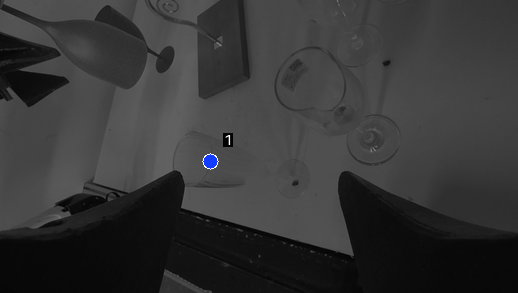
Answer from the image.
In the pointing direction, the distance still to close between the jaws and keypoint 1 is fifty-eight millimetres.
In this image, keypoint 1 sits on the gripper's left.
